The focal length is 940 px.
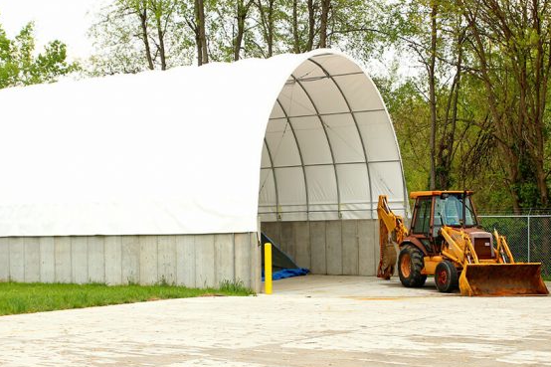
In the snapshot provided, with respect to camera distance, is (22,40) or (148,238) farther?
(22,40)

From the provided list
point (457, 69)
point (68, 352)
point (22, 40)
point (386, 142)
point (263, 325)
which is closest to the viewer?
point (68, 352)

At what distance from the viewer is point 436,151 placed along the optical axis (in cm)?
4323

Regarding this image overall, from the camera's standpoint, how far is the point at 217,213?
928 inches

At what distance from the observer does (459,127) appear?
4456cm

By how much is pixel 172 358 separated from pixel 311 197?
21673 millimetres

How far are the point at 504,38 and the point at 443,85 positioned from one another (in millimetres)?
10391

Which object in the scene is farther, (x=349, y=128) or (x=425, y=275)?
(x=349, y=128)

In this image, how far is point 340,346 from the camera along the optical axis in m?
12.3

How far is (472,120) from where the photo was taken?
121 feet

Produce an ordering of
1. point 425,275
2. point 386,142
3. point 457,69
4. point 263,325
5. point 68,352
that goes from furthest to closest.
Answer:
point 457,69, point 386,142, point 425,275, point 263,325, point 68,352

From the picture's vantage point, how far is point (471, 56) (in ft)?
125

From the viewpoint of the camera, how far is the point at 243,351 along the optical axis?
38.7ft

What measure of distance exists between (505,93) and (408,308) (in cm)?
1674

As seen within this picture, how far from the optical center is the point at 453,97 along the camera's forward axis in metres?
43.6

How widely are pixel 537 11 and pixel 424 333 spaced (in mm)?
18377

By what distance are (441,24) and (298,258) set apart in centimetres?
1070

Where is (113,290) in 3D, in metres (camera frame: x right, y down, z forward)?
(-3.91, 2.60, 22.72)

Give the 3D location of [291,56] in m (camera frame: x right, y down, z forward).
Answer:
(0.46, -3.56, 26.51)

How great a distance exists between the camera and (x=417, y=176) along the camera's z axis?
54.8 metres

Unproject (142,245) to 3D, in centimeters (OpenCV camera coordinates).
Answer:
(-357, 166, 2527)

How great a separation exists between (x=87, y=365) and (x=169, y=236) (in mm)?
14086

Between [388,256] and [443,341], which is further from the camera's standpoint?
[388,256]
